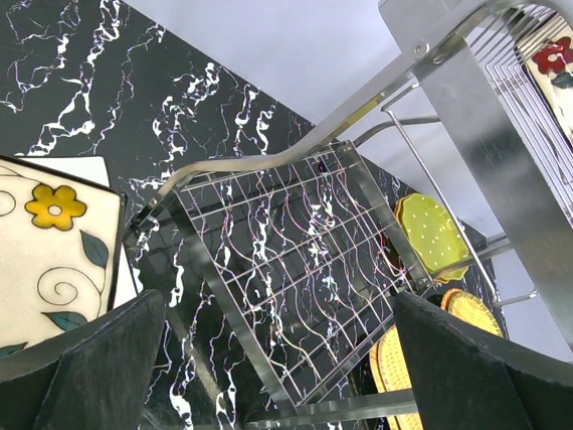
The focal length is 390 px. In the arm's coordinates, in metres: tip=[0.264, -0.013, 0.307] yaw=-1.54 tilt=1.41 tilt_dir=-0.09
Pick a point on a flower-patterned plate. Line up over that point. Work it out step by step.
Flower-patterned plate: at (42, 227)
Where the gripper would land: (90, 389)
Gap right in the image ≈ -0.081 m
Gap up in the image ≈ 0.129 m
Image right, in the arm's axes = (cos(yaw), sin(yaw)) = (cos(-1.54), sin(-1.54)) = (0.031, -1.000)
Image up, in the arm's axes = (-sin(yaw), cos(yaw)) = (1.000, 0.031)
Move = gap right * image right + gap up * image up = -0.081 * (0.031, -1.000) + 0.129 * (1.000, 0.031) = (0.126, 0.085) m
New position = tip + move = (0.264, -0.013) + (0.126, 0.085) = (0.390, 0.072) m
Length of the move = sqrt(0.126^2 + 0.085^2) = 0.152 m
Already lined up (within 0.02 m)? 0.152 >= 0.02, so no
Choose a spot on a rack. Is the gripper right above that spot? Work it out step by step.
Rack: at (460, 54)
Where the gripper would land: (90, 389)
Gap right in the image ≈ 0.062 m
Gap up in the image ≈ 0.126 m
Image right, in the arm's axes = (cos(yaw), sin(yaw)) = (cos(-1.54), sin(-1.54)) = (0.031, -1.000)
Image up, in the arm's axes = (-sin(yaw), cos(yaw)) = (1.000, 0.031)
Move = gap right * image right + gap up * image up = 0.062 * (0.031, -1.000) + 0.126 * (1.000, 0.031) = (0.128, -0.058) m
New position = tip + move = (0.264, -0.013) + (0.128, -0.058) = (0.392, -0.071) m
Length of the move = sqrt(0.128^2 + (-0.058)^2) = 0.141 m
Lined up (within 0.02 m)? 0.141 >= 0.02, so no
